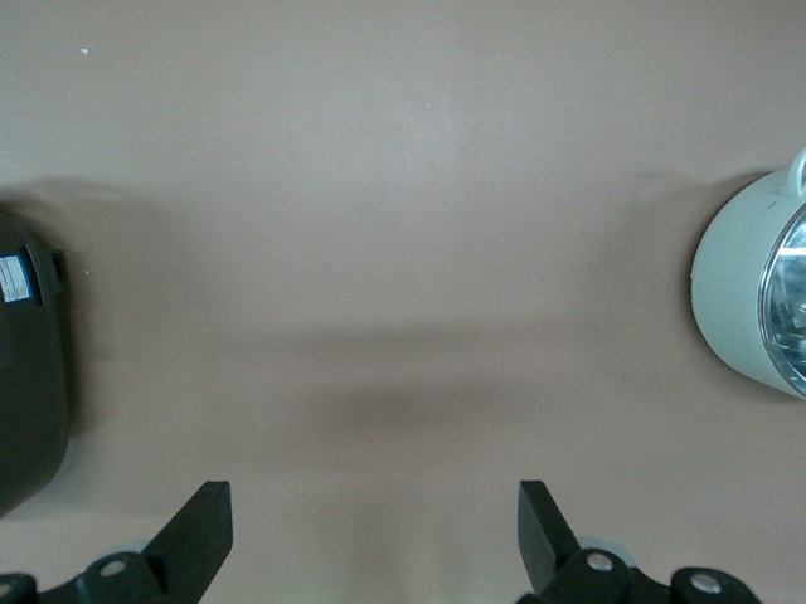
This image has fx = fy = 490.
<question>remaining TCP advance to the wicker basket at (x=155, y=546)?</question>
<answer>I can't tell, because I don't see any wicker basket.</answer>
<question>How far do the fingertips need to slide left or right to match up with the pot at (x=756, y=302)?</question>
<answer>right: 33.2cm</answer>
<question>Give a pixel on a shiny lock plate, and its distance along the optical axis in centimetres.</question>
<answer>I can't answer that: there isn't a shiny lock plate in the photo.</answer>
